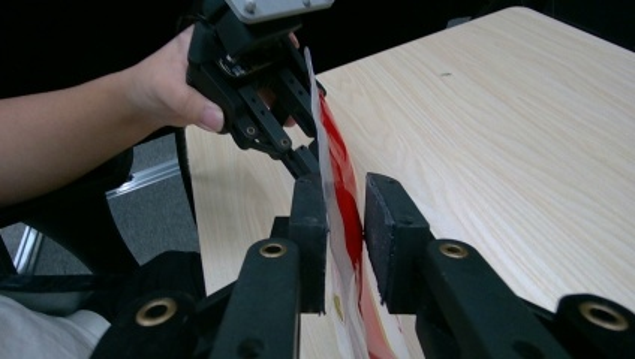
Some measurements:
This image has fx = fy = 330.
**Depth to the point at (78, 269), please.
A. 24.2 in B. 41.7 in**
B

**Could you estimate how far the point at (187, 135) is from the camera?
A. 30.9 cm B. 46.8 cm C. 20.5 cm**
B

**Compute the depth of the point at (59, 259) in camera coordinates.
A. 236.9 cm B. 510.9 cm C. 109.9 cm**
C

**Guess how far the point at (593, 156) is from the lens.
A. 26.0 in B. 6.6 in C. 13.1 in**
C

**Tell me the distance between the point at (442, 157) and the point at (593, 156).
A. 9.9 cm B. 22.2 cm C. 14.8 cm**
C

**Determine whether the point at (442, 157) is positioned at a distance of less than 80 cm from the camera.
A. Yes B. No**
A

